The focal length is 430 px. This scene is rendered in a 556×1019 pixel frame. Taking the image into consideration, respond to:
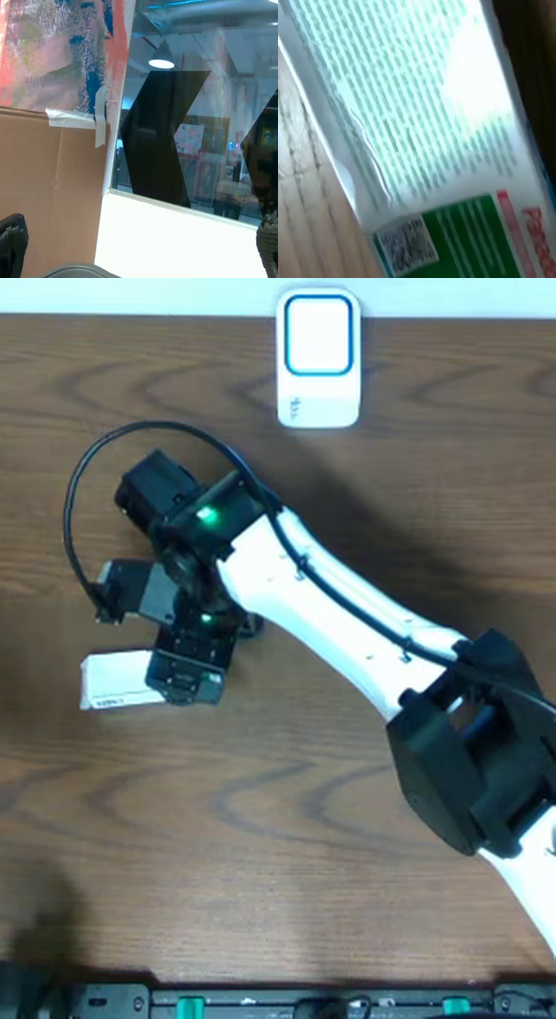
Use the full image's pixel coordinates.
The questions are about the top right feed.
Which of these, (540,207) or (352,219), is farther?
(352,219)

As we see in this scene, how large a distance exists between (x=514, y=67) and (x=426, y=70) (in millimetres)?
30

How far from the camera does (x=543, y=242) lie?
0.106m

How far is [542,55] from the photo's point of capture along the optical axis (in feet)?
0.378

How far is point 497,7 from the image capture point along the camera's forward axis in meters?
0.115

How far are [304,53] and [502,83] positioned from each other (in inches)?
1.88

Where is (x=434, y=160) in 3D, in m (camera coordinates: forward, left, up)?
(0.108, -0.005, -0.005)

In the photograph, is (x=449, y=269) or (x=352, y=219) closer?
(x=449, y=269)

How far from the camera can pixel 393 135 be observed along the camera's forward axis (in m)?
0.109

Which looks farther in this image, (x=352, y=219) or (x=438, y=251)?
(x=352, y=219)

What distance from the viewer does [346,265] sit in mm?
151

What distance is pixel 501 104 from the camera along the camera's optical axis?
100mm

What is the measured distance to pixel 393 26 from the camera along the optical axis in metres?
0.101

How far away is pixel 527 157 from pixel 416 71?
3.4 centimetres

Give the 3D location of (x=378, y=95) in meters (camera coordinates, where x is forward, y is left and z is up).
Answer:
(0.107, 0.009, 0.011)

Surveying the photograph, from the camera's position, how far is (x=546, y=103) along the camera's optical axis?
0.118 metres
